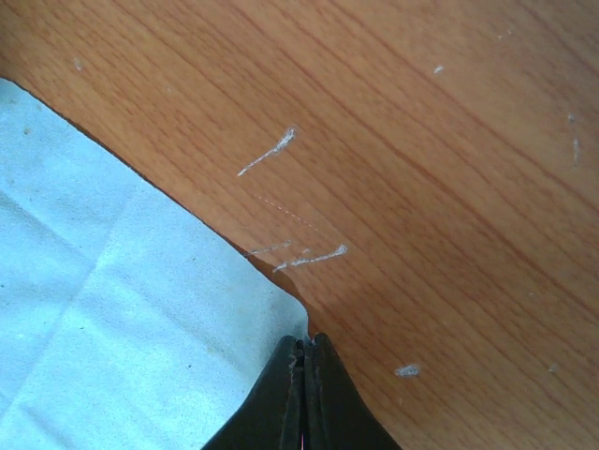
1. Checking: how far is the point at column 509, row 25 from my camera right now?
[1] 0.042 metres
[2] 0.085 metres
2
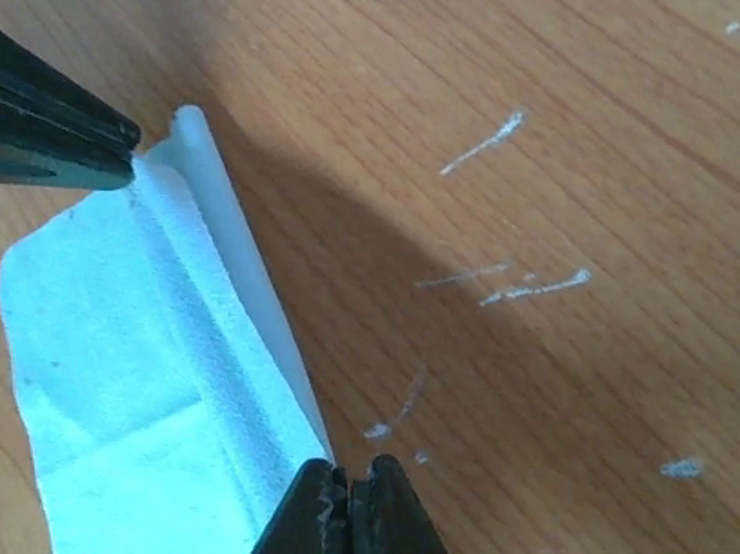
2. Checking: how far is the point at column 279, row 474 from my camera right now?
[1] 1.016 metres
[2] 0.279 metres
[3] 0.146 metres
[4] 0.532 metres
3
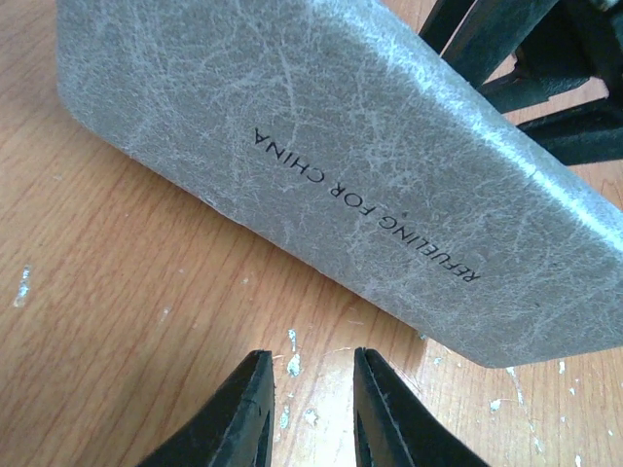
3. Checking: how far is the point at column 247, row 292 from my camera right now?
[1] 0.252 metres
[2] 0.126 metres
2
